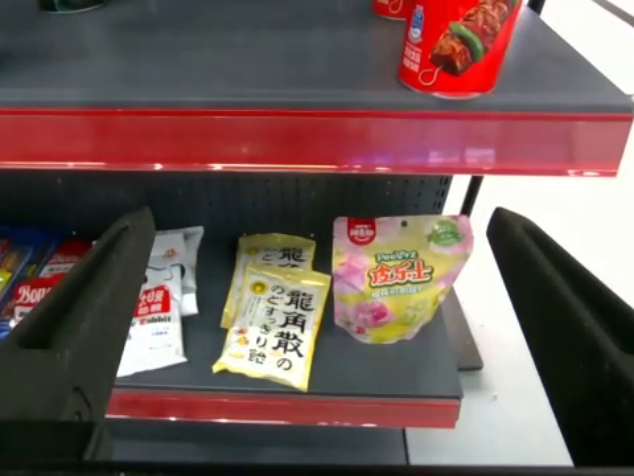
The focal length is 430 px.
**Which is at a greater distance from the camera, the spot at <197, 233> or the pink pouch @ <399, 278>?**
the spot at <197, 233>

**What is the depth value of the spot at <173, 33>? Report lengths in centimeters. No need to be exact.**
about 38 cm

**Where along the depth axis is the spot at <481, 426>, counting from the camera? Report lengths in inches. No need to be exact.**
about 44 in

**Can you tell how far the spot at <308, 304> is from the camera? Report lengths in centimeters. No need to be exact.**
about 66 cm

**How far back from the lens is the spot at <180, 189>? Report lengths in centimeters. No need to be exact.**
about 71 cm

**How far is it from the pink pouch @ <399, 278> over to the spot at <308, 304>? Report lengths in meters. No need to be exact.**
about 0.16 m

